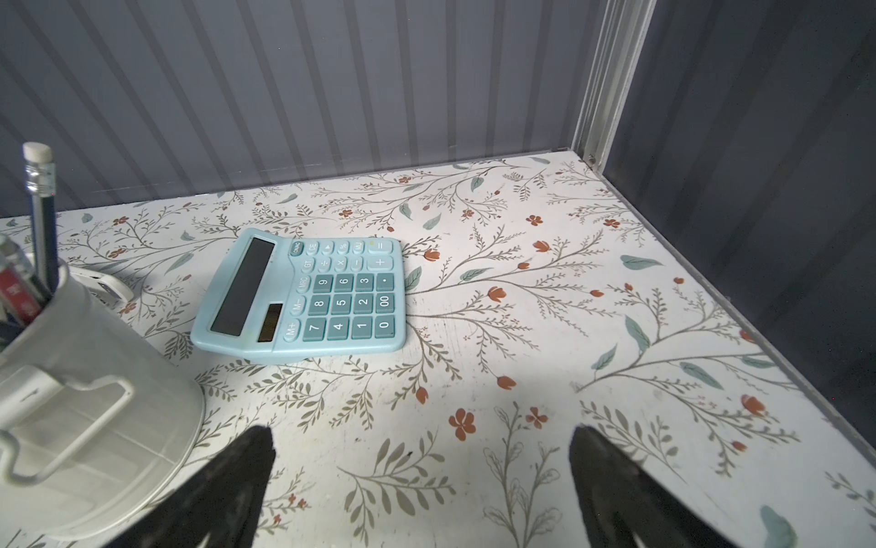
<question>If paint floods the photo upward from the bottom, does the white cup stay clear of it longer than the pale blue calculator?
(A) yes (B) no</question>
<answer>(B) no</answer>
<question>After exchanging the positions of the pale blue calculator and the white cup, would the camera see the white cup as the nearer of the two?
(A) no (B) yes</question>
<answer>(A) no</answer>
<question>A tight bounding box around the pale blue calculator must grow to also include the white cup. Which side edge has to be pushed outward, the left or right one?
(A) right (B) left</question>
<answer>(B) left</answer>
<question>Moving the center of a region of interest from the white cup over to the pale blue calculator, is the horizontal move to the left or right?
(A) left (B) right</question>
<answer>(B) right</answer>
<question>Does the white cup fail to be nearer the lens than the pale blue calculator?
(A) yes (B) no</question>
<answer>(B) no</answer>
